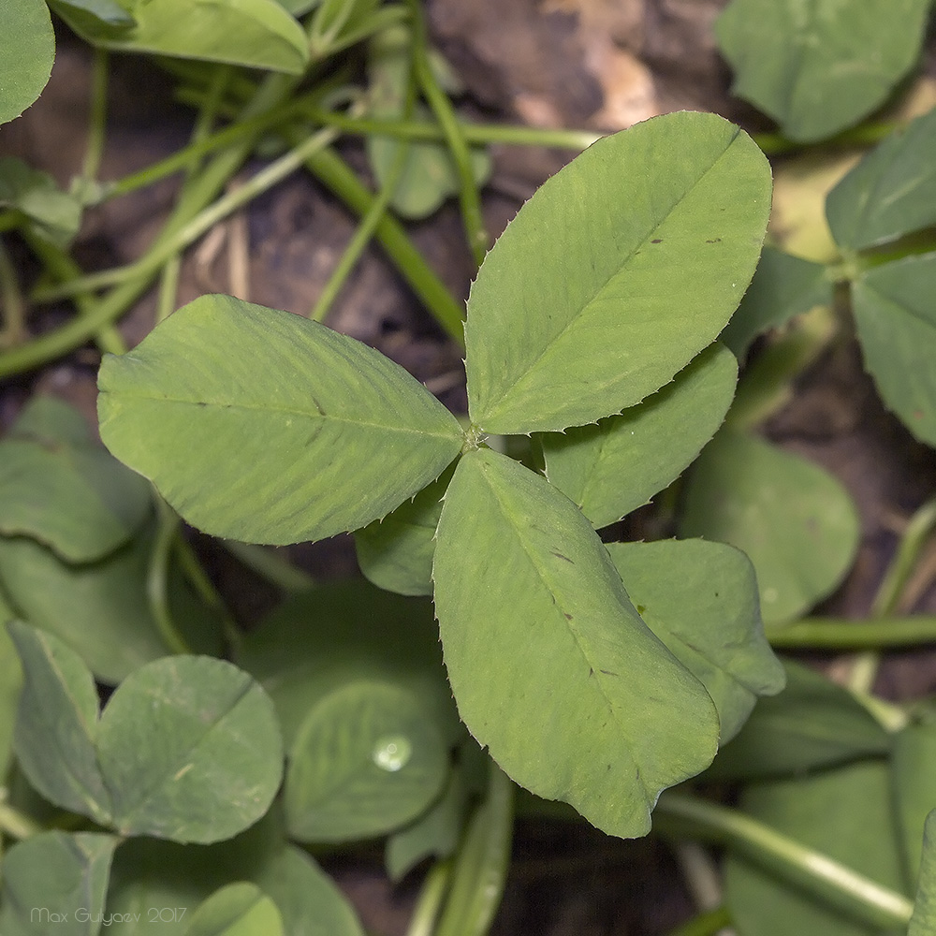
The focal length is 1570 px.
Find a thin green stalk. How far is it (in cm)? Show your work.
Location: (437, 133)
Endpoints: (297, 108), (600, 138)
Span in pixels = √((600 − 297)² + (138 − 108)²) = 304 px
True span ≈ 2.5 cm
Distance = focal length × true span ÷ span in pixels = 1570 × 2.5 ÷ 304 = 12.9 cm
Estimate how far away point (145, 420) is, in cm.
8.3
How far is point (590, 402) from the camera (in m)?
0.093
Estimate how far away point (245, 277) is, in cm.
13.8
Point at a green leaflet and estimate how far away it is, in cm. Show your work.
Location: (560, 651)
Endpoints: (459, 463), (647, 828)
Span in pixels = √((647 − 459)² + (828 − 463)²) = 411 px
True span ≈ 2.3 cm
Distance = focal length × true span ÷ span in pixels = 1570 × 2.3 ÷ 411 = 8.8 cm
